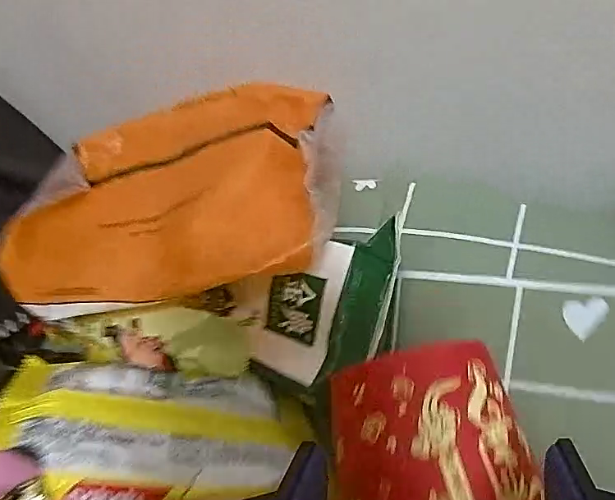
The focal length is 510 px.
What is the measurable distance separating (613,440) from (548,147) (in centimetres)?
11.6

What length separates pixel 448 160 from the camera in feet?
0.684

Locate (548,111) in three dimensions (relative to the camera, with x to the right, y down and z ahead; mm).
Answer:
(89, -56, 175)

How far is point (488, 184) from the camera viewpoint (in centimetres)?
20.7

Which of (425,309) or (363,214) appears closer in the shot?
(425,309)

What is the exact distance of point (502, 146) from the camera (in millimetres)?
193

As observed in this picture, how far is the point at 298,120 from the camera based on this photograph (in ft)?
0.682

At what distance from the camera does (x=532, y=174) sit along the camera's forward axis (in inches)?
7.64

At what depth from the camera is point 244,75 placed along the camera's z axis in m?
0.226

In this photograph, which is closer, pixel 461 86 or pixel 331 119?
pixel 461 86

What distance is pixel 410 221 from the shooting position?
23.4cm

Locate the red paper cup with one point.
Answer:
(447,498)

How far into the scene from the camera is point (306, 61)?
0.685 feet

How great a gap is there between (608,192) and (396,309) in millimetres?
103

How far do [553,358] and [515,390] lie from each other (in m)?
0.019

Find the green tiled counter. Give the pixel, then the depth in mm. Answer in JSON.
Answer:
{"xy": [598, 350], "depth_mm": 162}

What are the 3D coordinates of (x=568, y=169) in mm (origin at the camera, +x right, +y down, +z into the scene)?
(103, -35, 185)

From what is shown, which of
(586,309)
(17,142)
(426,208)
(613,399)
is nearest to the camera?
(613,399)

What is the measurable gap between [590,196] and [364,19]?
117 mm
